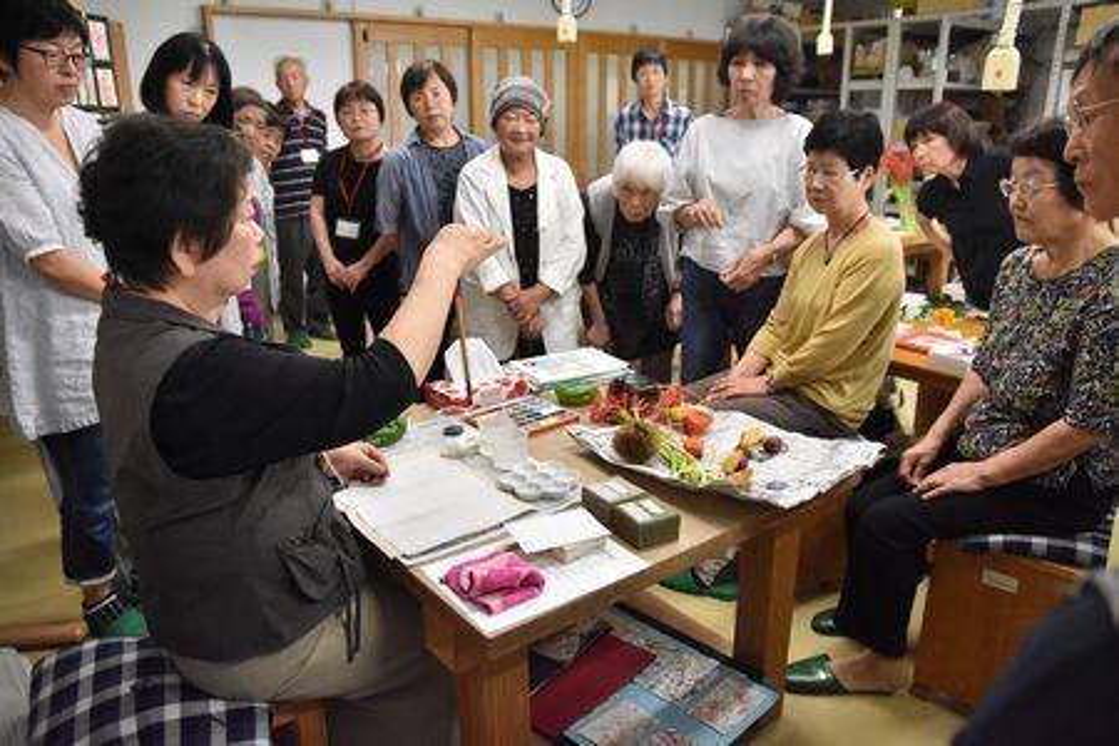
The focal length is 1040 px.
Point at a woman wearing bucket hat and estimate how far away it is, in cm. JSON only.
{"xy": [530, 227], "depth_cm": 325.8}
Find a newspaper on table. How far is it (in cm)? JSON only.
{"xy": [769, 473], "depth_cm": 207.4}
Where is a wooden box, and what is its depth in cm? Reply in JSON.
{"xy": [980, 617], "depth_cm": 239.4}
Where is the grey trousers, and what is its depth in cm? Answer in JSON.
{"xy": [779, 411], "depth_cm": 264.6}
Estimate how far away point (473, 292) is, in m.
3.310
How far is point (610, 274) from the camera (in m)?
3.468
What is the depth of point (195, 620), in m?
1.752
